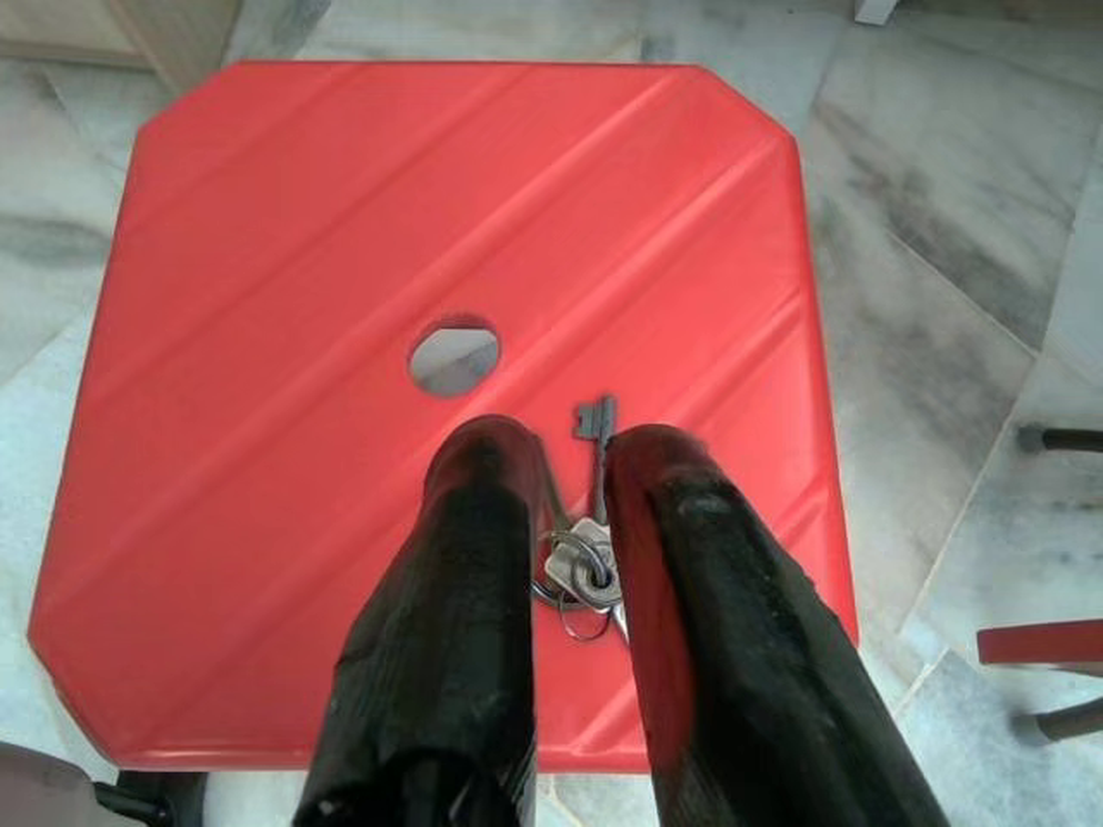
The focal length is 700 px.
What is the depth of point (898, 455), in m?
0.681
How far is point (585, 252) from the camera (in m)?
0.260
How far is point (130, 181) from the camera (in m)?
0.272
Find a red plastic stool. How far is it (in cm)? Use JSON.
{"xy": [311, 259], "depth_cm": 25.9}
